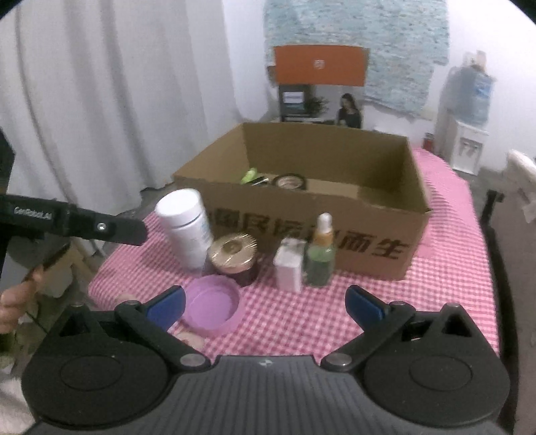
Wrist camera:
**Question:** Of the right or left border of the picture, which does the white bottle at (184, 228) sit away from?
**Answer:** Right.

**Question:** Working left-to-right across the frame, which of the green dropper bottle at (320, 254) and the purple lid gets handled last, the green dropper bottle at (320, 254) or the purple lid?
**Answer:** The green dropper bottle.

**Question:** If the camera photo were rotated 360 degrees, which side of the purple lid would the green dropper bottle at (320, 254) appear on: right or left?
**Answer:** Right.

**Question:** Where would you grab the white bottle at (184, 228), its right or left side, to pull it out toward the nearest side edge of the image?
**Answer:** Left.

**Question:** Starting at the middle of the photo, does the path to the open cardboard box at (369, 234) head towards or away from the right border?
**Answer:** Towards.

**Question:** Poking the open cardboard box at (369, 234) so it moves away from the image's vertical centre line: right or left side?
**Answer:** Left.

